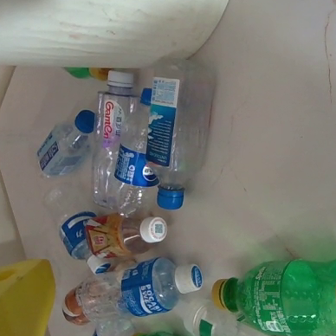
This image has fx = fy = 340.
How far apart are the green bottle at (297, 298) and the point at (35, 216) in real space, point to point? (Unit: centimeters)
Roughly 65.6 cm.
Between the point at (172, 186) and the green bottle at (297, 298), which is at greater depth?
The point at (172, 186).
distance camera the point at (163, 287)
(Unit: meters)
Roughly 0.399 m.
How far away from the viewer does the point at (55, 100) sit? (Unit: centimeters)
Roughly 64.0 cm.
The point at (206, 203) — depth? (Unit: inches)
Roughly 15.4 in.
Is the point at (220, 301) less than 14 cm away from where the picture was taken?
No.
